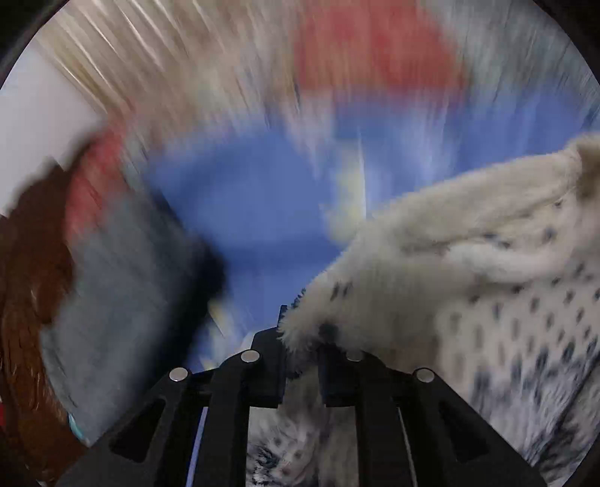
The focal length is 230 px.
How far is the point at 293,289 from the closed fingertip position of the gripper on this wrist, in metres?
0.139

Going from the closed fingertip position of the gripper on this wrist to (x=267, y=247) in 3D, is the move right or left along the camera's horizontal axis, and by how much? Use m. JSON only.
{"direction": "left", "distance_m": 0.045}

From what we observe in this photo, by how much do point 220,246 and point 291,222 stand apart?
4.42 inches

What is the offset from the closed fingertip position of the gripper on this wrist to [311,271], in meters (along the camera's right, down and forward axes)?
(0.012, -0.016, 0.139)

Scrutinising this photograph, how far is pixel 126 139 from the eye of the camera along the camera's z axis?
41.7cm

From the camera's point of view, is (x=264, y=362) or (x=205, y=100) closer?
(x=264, y=362)

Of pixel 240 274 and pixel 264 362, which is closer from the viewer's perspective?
pixel 264 362

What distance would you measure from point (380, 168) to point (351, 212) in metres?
0.070

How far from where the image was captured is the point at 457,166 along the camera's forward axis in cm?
22.1

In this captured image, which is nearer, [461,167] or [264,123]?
[461,167]

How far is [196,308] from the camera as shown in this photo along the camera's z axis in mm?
285

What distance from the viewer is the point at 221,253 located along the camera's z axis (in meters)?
0.314

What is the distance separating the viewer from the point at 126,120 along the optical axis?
42.6 cm

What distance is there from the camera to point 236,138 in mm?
311

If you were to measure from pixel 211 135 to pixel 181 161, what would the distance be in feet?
0.257

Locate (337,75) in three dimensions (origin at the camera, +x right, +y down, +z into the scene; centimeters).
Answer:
(5.1, -25.1, 24.6)

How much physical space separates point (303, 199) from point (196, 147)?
0.742 ft

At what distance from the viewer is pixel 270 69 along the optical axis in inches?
10.92

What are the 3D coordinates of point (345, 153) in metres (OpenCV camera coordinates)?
(0.057, -0.133, 0.275)

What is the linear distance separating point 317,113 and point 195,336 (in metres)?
0.353

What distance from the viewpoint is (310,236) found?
10.99 inches

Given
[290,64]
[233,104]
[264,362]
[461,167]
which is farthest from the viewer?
[233,104]

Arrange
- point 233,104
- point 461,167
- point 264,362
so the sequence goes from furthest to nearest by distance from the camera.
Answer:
1. point 233,104
2. point 461,167
3. point 264,362

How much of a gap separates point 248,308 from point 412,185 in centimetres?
25.5

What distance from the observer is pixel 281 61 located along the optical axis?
27.1 centimetres

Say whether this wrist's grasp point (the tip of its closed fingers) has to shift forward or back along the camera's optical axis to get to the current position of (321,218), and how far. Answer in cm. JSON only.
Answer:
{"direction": "forward", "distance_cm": 14.5}

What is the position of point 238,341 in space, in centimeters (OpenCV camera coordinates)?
(-7.8, 10.8, 26.7)
